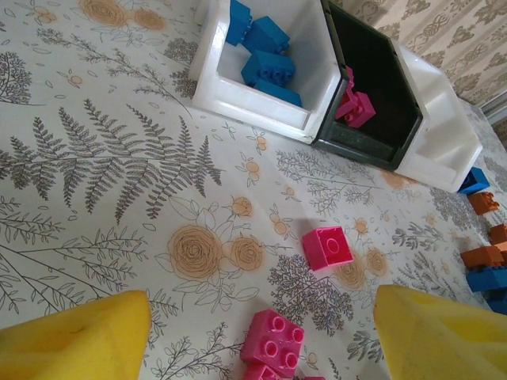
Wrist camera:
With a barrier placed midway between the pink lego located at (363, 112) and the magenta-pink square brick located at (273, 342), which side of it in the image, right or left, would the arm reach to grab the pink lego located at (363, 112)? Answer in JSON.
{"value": "right"}
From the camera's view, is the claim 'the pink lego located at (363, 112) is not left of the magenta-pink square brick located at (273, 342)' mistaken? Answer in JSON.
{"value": "no"}
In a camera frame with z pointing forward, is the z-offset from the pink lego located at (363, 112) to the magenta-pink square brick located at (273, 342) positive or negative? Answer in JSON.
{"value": "negative"}
